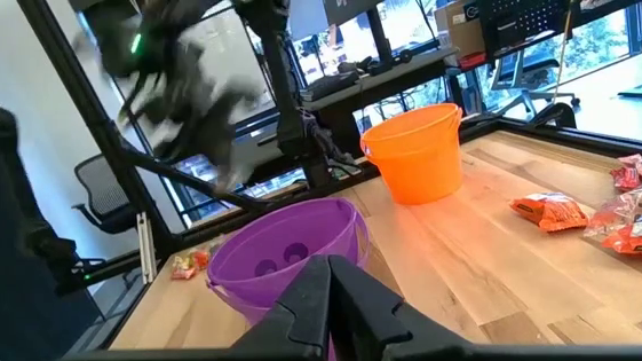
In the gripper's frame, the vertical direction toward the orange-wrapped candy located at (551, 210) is down.
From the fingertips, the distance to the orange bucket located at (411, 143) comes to 44.3cm.
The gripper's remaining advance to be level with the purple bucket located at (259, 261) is 26.4cm.
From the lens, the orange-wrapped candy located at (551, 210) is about 38.6cm away.
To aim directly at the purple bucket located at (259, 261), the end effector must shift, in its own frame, down.
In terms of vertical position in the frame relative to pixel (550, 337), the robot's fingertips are further up.
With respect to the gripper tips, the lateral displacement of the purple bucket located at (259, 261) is 5.5cm to the left.
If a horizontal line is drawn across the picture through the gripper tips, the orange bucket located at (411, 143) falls above it.
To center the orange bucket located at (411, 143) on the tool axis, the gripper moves 14.3cm to the right and 4.2cm down.
